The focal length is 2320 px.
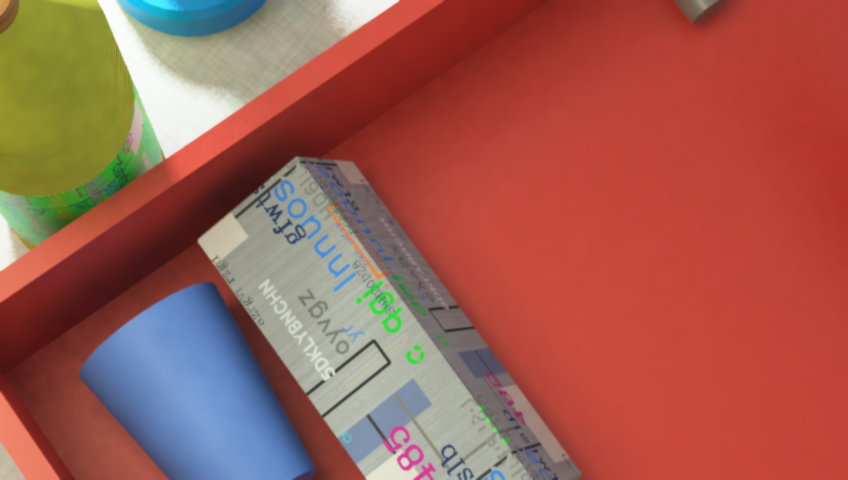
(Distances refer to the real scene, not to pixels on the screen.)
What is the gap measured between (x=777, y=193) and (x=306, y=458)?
0.944 ft

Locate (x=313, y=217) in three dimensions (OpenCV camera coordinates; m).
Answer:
(-0.053, -0.011, 1.118)

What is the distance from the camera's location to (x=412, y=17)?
3.662 feet

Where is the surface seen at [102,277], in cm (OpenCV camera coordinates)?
(-16.0, 1.9, 115.6)

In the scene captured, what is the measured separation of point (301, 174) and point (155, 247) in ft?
0.320

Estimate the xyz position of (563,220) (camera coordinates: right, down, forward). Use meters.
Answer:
(0.073, -0.010, 1.213)

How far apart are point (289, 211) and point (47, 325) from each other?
0.473 feet

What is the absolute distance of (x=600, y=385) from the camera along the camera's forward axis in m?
1.193

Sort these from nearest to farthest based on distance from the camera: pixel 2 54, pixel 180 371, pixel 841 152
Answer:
1. pixel 2 54
2. pixel 180 371
3. pixel 841 152

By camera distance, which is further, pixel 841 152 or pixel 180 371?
pixel 841 152

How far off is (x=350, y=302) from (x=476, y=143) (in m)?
0.151

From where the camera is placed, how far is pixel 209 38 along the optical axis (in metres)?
1.240

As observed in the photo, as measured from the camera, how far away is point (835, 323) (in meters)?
1.200

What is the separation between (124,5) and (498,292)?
24.9 centimetres

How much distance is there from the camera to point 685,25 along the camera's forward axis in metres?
1.238

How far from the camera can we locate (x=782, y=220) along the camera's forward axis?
3.979 feet

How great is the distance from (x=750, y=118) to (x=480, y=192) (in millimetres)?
148

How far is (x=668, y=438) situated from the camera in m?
1.186

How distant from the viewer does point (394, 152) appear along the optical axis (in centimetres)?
122.2

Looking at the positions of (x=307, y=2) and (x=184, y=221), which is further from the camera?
(x=307, y=2)

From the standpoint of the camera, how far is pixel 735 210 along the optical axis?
121.4cm

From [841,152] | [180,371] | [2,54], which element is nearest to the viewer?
[2,54]
